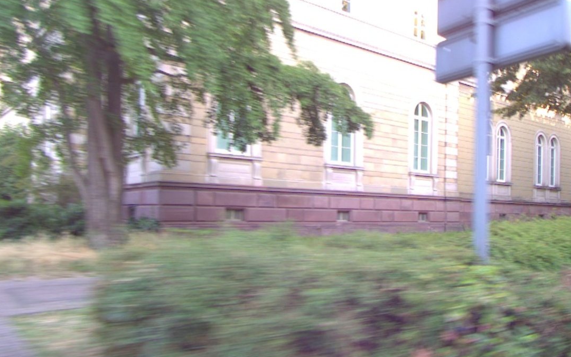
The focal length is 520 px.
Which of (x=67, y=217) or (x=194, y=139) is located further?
(x=194, y=139)

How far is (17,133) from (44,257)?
4400 mm

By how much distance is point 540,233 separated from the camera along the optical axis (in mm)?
9701

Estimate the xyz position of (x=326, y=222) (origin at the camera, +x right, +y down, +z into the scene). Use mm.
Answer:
(1676, 1700, 21013)

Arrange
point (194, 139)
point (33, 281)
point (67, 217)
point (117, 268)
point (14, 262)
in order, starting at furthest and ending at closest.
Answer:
1. point (194, 139)
2. point (67, 217)
3. point (14, 262)
4. point (33, 281)
5. point (117, 268)

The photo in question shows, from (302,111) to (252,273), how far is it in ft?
32.7

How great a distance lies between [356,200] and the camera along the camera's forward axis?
2203 centimetres

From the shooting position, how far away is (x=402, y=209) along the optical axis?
2363 cm

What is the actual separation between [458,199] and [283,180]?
35.0 ft

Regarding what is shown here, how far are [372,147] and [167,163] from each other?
937 centimetres

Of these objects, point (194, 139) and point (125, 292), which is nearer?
point (125, 292)

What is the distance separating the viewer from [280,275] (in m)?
3.79

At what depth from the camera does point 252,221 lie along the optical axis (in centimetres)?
1910

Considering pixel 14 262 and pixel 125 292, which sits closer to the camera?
pixel 125 292

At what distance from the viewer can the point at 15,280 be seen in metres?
8.40

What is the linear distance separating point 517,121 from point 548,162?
14.2 feet

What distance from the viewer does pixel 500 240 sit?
8.99m

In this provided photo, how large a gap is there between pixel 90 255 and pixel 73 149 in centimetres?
243

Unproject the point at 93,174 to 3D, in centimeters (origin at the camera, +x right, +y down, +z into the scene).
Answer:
(-400, -7, 1165)

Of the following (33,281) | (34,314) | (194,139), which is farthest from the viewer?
(194,139)

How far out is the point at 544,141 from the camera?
3299 centimetres

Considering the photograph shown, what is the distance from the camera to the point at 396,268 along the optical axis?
4.15 meters

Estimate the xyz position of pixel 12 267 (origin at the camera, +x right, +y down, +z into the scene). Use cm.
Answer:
(-476, 153, 977)
